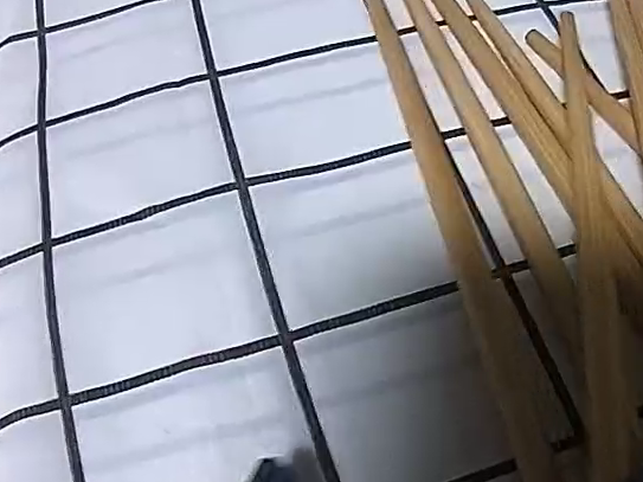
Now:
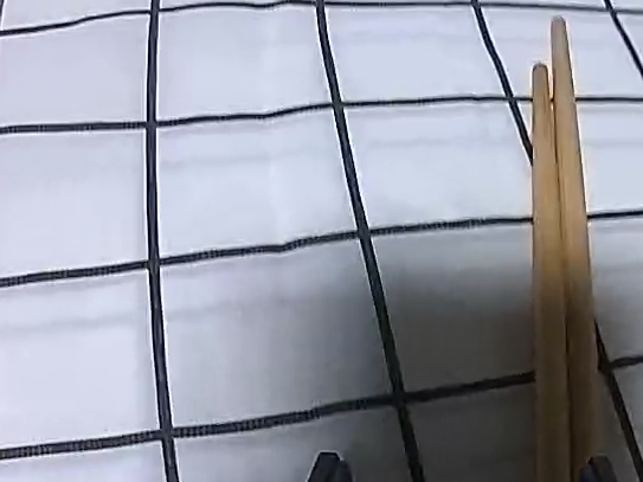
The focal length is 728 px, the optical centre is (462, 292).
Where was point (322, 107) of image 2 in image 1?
[30, 131]
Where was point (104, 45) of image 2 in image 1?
out of view
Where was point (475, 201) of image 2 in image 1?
[158, 190]
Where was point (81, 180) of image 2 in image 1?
out of view
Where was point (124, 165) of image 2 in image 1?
out of view
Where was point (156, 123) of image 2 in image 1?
out of view
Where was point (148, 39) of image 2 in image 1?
out of view
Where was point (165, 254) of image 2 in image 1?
out of view
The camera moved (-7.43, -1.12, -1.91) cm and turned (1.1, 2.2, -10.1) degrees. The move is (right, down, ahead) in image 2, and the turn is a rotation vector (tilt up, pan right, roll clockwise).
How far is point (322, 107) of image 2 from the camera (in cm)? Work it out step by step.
Same point in image 1: (30, 131)
Lens distortion: too large to triangulate
Estimated depth: about 17.8 cm
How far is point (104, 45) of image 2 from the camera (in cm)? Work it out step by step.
Same point in image 1: out of view, so can't triangulate
Estimated depth: about 16.9 cm
